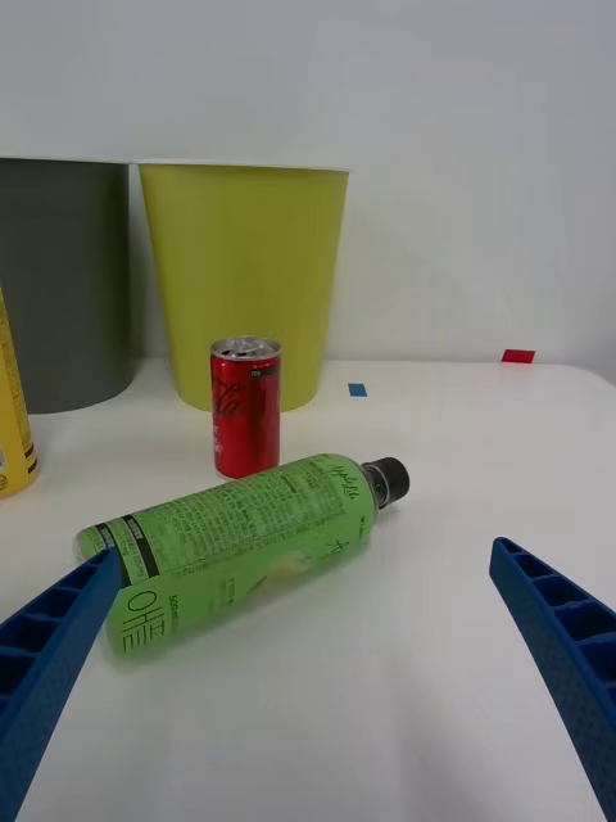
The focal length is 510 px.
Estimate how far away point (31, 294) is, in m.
0.43
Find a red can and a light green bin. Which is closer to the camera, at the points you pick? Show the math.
Red can: pixel (245, 406), depth ≈ 36.5 cm
Light green bin: pixel (244, 276), depth ≈ 43.5 cm
Comparison: 36.5 < 43.5
Answer: red can
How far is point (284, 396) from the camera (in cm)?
50.8
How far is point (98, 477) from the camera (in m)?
0.39
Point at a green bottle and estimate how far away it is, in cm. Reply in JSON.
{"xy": [244, 546], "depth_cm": 25.4}
